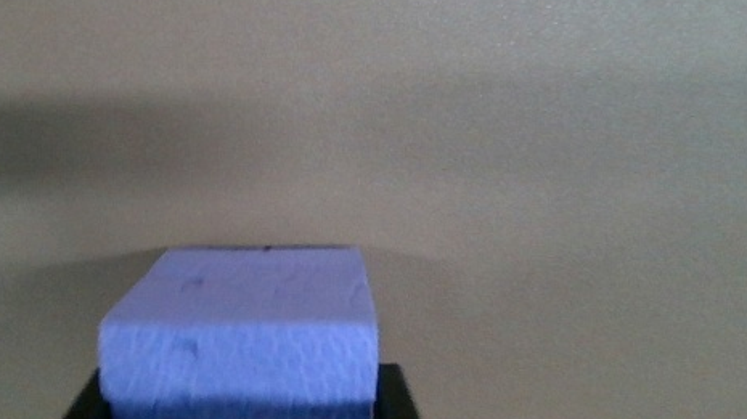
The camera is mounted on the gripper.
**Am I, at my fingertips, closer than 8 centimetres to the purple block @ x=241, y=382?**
Yep.

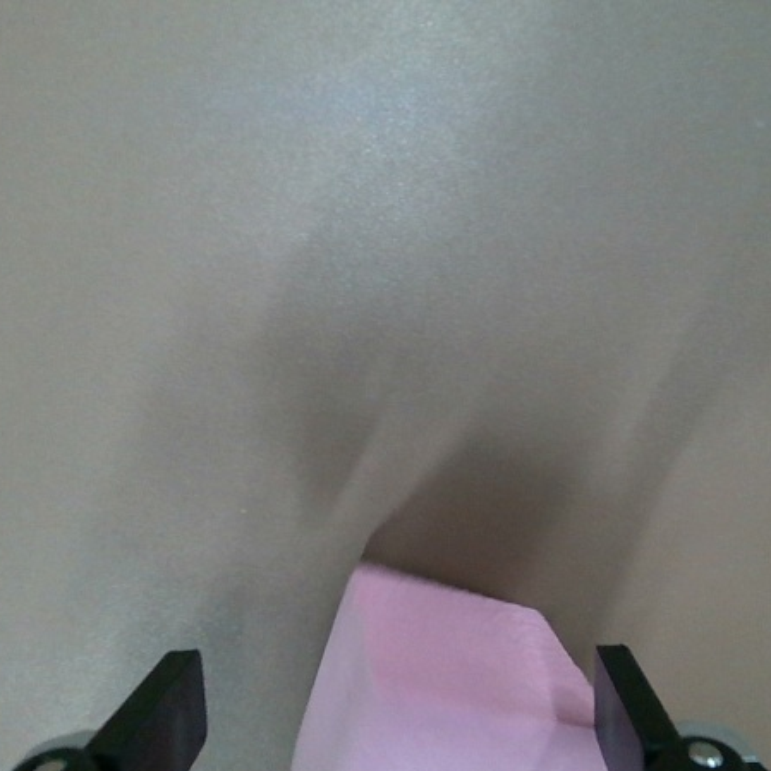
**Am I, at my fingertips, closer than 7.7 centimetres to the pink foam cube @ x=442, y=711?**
Yep.

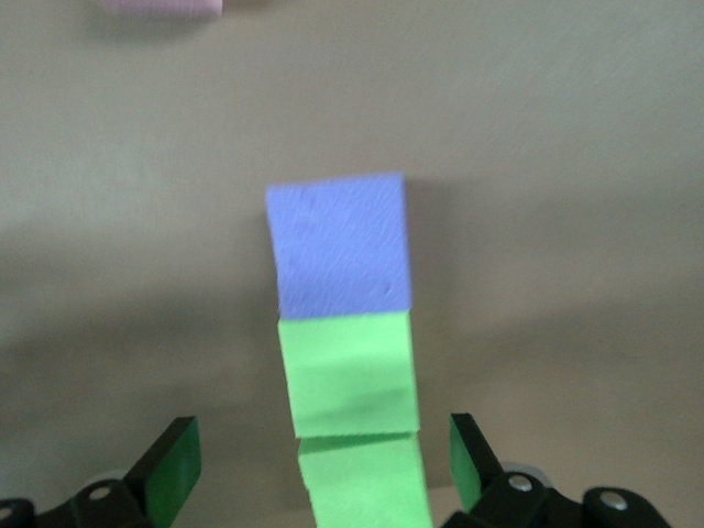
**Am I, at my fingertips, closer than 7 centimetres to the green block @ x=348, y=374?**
Yep.

